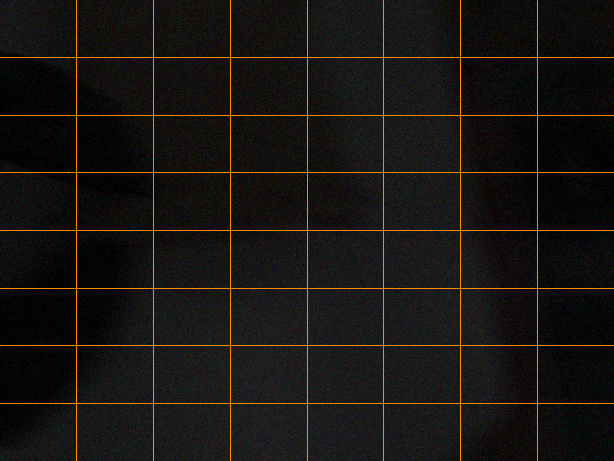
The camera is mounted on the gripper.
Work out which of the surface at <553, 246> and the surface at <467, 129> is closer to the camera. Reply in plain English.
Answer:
From the camera's viewpoint, the closer of the surface at <553, 246> and the surface at <467, 129> is the surface at <467, 129>.
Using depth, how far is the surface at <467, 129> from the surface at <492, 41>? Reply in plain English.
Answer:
The distance from the surface at <467, 129> to the surface at <492, 41> is 0.47m.
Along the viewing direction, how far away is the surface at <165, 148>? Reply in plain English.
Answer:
From the lens, the surface at <165, 148> is about 0.21m away.
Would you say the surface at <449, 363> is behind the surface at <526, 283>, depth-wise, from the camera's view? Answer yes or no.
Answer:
No
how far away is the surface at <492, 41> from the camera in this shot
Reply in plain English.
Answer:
In camera coordinates, the surface at <492, 41> has a depth of 2.30m.
